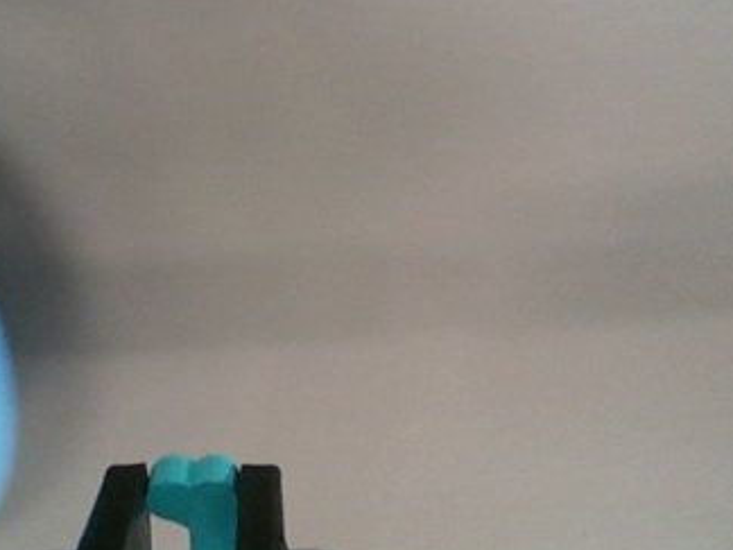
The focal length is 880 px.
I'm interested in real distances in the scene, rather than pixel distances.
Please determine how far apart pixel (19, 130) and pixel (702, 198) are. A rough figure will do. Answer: 0.18 m
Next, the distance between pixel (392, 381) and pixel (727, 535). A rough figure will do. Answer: 0.12 m
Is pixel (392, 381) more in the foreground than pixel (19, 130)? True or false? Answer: false
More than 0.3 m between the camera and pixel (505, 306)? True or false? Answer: false
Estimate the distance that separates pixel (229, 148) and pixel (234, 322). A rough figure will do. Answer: 0.05 m
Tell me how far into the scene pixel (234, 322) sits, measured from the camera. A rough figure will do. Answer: 0.26 m
